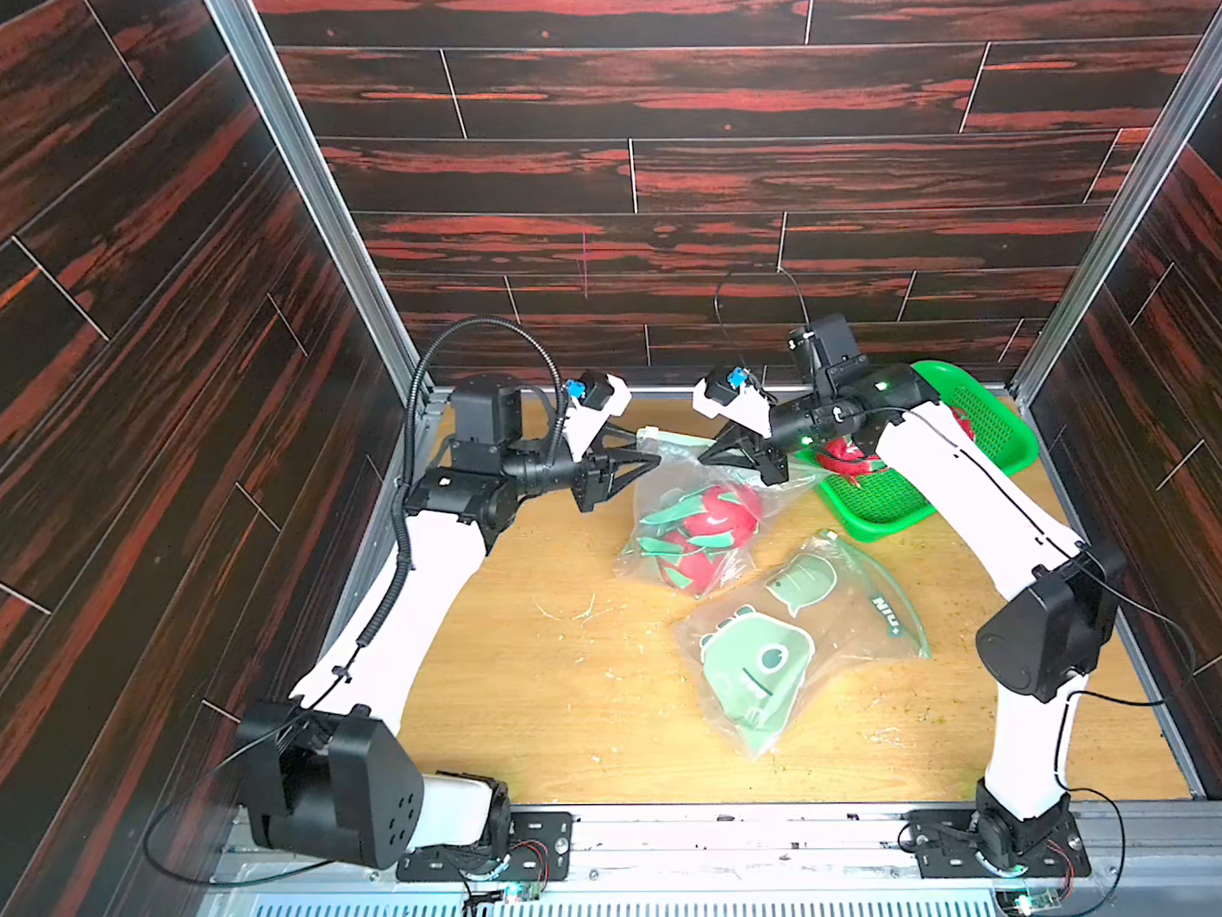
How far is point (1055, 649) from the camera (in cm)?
49.7
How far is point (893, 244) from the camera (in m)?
0.994
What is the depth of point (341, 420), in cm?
99.9
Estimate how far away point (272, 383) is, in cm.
85.4
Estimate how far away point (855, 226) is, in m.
0.979
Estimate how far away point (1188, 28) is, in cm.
78.1
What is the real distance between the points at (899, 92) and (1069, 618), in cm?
69.0
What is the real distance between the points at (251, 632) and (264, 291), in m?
0.441
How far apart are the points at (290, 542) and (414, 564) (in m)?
0.505
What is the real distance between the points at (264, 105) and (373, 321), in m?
0.352
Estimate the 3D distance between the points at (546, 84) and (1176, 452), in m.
0.976
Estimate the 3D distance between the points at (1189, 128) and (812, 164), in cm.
49.9
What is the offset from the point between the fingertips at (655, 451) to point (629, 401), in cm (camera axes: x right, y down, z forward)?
-2.2, -5.1, -8.5
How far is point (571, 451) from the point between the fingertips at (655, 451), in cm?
10.8
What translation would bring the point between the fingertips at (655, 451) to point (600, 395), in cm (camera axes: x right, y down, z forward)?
-4.9, -5.5, -10.7
